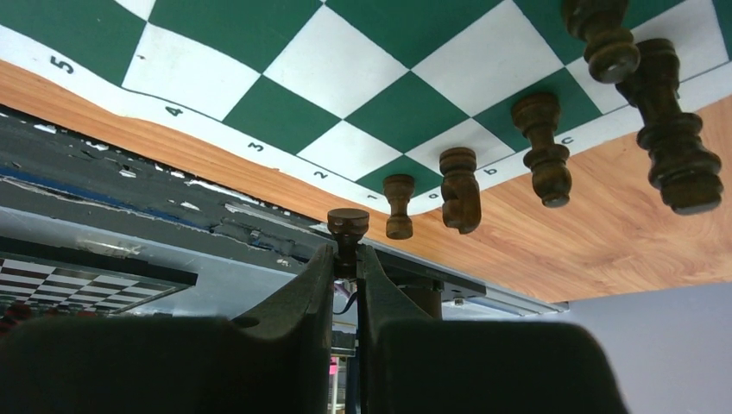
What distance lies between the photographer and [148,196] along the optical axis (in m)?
0.22

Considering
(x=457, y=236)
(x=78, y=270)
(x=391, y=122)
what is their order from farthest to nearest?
(x=78, y=270), (x=457, y=236), (x=391, y=122)

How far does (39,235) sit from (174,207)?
13.1cm

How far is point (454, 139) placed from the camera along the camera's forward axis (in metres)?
0.16

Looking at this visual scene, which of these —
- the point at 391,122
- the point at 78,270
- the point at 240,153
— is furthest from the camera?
the point at 78,270

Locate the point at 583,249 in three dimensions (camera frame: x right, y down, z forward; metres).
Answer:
(0.177, 0.036, 0.296)

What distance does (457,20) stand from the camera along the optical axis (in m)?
0.11

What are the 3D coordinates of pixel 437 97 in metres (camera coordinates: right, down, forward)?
(0.028, -0.041, 0.140)

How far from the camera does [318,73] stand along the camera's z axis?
0.426ft

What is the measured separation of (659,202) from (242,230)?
0.27m

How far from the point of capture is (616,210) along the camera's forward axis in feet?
0.75

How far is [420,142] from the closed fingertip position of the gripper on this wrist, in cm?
6.0

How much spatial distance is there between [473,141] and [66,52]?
6.10 inches

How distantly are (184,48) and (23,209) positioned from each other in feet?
0.68

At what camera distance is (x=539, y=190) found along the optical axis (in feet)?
0.42

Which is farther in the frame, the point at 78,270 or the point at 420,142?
the point at 78,270

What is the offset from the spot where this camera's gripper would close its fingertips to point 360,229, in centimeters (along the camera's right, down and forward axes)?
(0.5, -1.0, -1.0)

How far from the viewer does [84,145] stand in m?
0.18

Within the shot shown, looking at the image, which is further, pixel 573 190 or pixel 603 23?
pixel 573 190

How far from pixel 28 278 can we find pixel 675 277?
614 mm

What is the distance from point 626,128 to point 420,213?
4.63 inches

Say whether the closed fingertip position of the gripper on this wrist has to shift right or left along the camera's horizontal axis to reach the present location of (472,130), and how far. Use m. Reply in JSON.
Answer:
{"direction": "right", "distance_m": 0.053}

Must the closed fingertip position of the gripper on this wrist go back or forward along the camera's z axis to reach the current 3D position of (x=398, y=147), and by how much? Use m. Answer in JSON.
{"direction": "forward", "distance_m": 0.022}

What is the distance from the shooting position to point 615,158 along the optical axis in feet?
0.58

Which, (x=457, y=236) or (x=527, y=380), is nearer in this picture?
(x=527, y=380)

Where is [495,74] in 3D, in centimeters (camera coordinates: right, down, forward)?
(4.6, -4.6, 12.9)

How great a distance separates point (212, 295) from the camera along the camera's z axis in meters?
0.44
